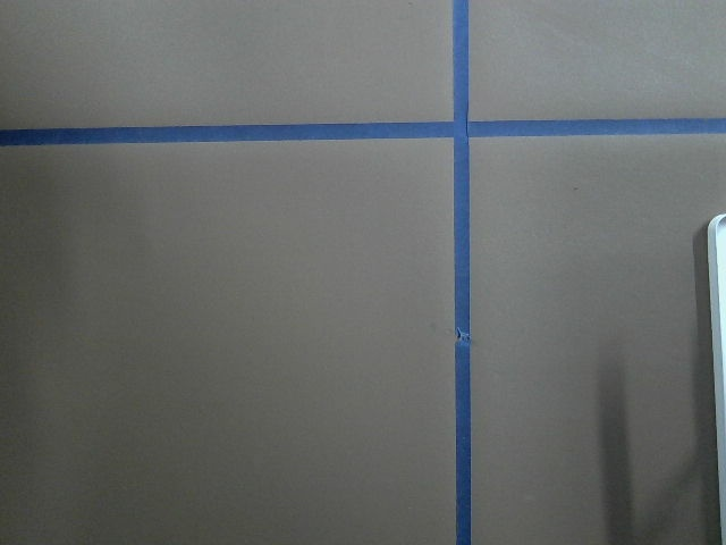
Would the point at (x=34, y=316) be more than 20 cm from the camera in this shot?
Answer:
Yes
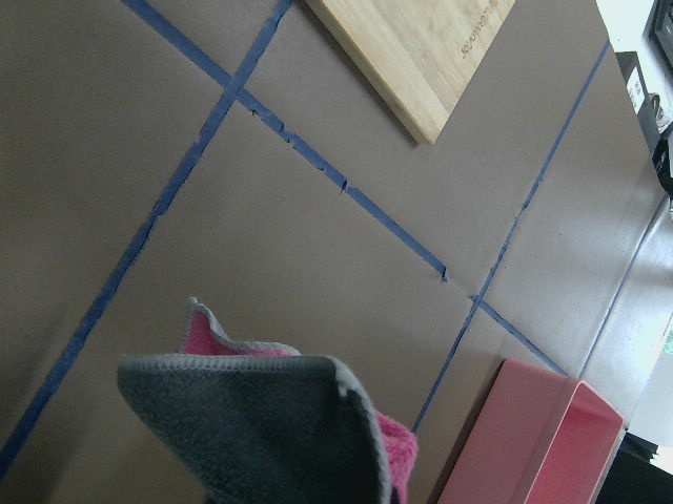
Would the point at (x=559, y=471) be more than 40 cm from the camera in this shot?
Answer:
Yes
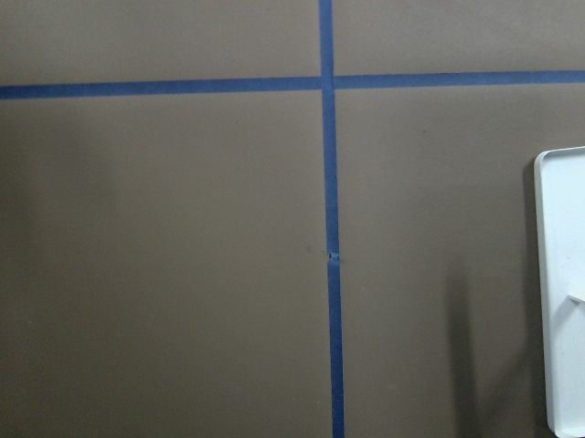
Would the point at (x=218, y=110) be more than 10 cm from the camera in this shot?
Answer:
Yes
